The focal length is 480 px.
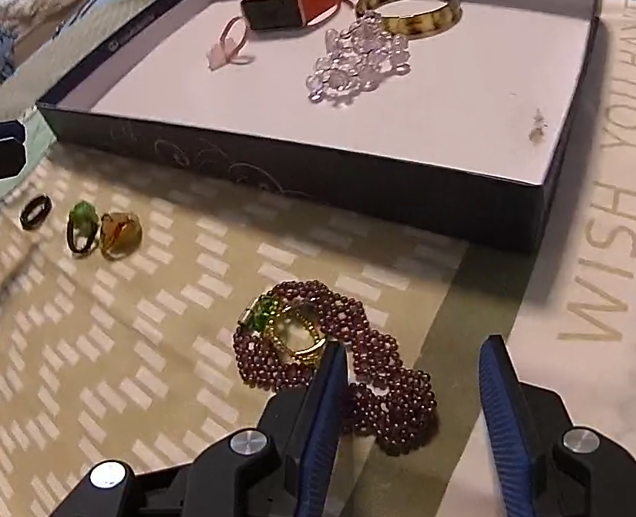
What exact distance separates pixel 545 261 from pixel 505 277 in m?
0.015

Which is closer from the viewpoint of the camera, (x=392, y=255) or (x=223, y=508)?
(x=223, y=508)

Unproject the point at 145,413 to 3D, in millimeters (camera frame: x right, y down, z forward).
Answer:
(-60, 51, 146)

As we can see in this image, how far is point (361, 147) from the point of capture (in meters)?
0.189

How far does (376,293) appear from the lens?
0.148 metres

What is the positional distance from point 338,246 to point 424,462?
7.9cm

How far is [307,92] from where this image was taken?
0.223m

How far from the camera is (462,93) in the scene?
194mm

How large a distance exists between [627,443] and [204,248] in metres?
0.158

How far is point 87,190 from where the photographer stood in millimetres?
233

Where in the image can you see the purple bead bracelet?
(381, 356)

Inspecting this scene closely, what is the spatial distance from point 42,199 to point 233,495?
23.6cm

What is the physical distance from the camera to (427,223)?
5.99 inches

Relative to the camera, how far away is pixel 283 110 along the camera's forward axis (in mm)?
220

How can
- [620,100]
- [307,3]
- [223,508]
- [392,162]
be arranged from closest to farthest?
[223,508] < [392,162] < [620,100] < [307,3]

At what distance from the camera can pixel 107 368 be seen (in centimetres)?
16.2

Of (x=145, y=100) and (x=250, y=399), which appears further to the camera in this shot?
(x=145, y=100)

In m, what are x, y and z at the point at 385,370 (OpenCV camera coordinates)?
(0.018, 0.031, 0.130)
